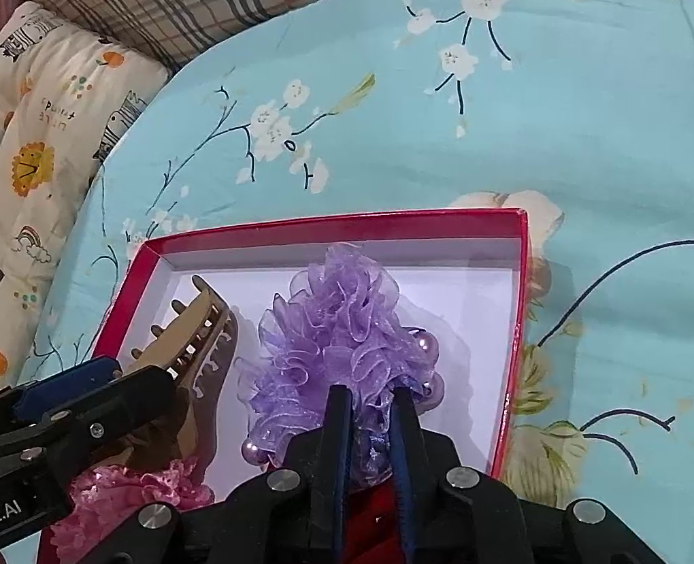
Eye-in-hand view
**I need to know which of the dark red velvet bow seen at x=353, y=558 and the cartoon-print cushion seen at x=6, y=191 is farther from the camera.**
the cartoon-print cushion

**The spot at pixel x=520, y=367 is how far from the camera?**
12.4 cm

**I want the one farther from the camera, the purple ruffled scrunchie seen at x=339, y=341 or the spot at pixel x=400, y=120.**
the spot at pixel x=400, y=120

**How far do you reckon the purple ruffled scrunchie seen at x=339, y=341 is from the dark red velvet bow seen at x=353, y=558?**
6.8 cm

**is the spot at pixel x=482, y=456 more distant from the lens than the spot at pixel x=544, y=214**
no

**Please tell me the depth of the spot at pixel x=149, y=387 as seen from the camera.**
14.0 cm

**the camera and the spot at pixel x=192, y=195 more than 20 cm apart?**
yes

